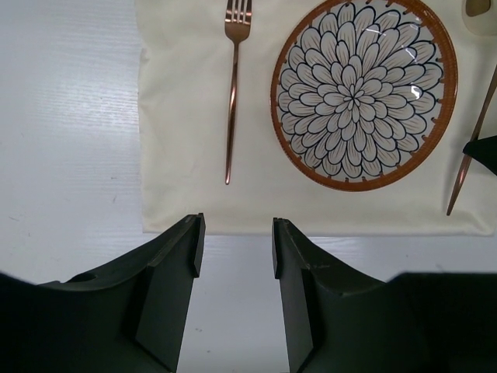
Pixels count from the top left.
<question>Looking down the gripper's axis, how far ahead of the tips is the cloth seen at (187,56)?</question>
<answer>8.8 inches.</answer>
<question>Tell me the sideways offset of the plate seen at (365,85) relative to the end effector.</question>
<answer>5.3 inches to the right.</answer>
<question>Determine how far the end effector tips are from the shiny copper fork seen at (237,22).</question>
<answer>9.7 inches.</answer>
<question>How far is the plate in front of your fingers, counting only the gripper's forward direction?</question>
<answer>8.9 inches.</answer>
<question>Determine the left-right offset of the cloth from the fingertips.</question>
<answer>2.3 inches to the left.</answer>
